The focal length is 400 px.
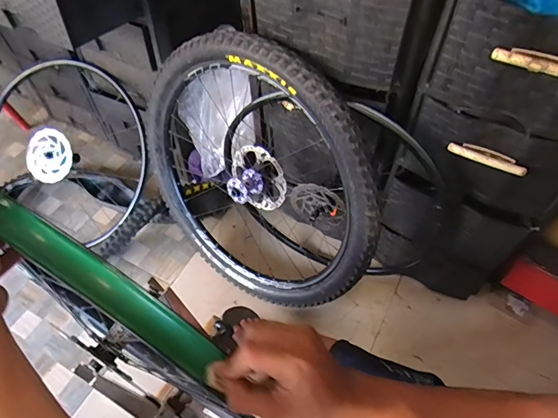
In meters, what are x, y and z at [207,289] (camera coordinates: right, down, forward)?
(-0.211, 0.237, 1.166)

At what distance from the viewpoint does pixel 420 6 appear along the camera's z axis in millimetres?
641

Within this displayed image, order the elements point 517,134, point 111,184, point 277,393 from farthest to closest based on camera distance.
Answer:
point 111,184 → point 517,134 → point 277,393

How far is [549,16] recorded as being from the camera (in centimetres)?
53.8

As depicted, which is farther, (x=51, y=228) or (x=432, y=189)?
(x=432, y=189)

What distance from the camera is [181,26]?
1.100 m

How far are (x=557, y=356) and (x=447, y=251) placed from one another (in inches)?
16.76

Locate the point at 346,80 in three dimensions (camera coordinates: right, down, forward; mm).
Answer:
(129, -248, 769)

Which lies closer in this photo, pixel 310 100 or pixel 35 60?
pixel 310 100

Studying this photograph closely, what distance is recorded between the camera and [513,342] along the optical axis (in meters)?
1.087

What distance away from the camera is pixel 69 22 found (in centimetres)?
84.0

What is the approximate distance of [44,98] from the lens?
153.8 cm

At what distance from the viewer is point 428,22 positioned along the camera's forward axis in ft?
2.157

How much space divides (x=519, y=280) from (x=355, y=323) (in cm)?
44.4

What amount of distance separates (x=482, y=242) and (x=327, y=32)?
0.583 metres

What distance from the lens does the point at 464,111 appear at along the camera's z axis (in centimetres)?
72.2

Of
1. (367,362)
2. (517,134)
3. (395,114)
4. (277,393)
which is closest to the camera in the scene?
(277,393)

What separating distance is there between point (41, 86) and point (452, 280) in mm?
1561

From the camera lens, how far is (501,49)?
585 millimetres

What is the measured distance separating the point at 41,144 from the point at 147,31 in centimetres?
51.9

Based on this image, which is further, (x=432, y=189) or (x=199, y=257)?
(x=199, y=257)

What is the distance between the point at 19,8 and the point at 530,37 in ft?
3.133

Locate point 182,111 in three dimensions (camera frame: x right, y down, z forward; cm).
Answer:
(-26.3, -26.6, 108.3)
